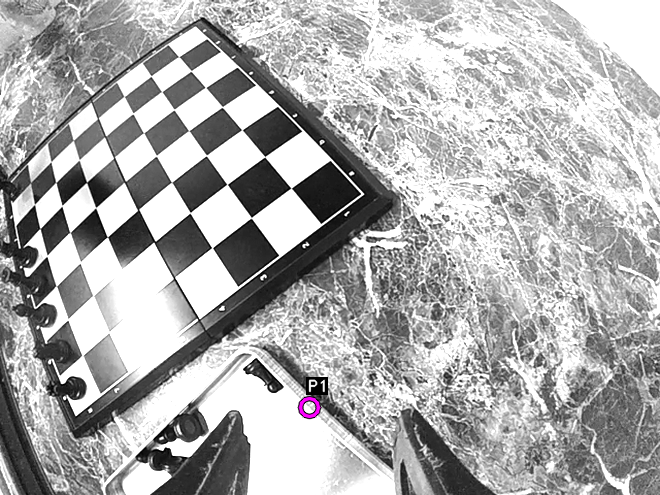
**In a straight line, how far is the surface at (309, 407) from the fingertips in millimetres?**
Looks like 100 mm.

